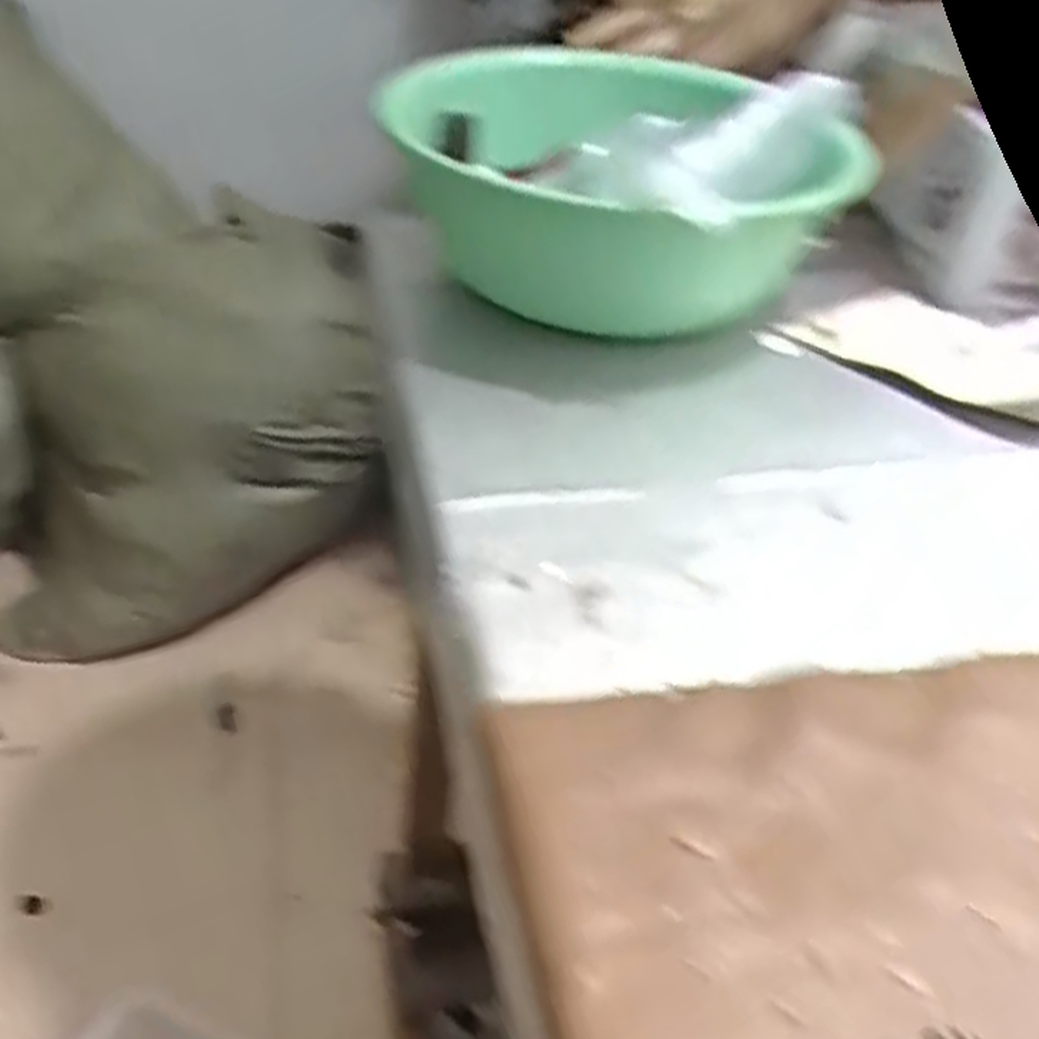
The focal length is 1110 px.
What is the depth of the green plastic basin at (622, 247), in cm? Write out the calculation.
Opposite edges: (372, 109), (879, 167)
Actual span ≈ 34.8 cm
Apparent span = √((879 - 372)² + (167 - 109)²) = 510 px
Distance = focal length × actual span / apparent span = 1110 × 34.8 / 510 = 75.7 cm
